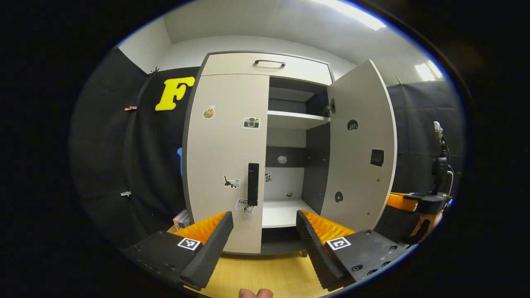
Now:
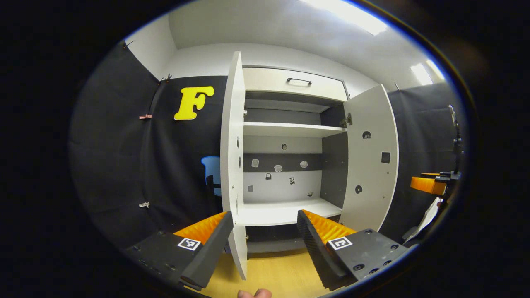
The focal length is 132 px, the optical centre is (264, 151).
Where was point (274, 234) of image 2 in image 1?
hidden
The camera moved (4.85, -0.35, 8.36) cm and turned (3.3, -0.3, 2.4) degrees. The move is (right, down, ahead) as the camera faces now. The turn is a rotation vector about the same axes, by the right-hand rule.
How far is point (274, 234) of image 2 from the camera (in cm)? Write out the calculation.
Match in image 1: hidden, so can't triangulate
Depth ≈ 61.2 cm
